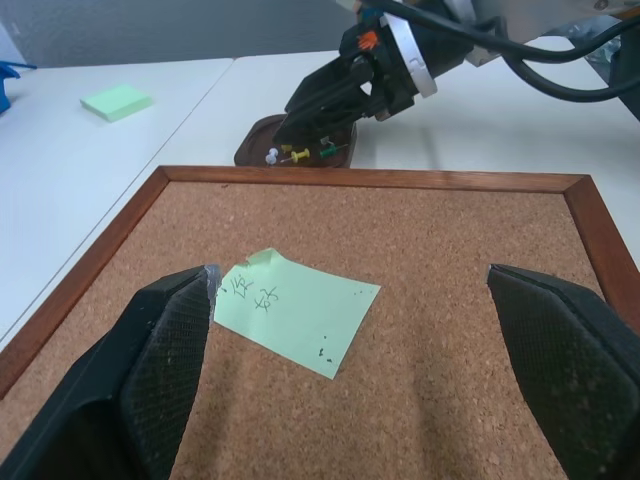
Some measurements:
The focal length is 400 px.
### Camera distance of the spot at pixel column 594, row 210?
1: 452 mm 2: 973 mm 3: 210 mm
3

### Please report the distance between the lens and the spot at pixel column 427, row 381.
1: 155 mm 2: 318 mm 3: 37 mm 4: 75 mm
1

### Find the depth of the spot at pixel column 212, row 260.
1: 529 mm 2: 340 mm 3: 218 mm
3

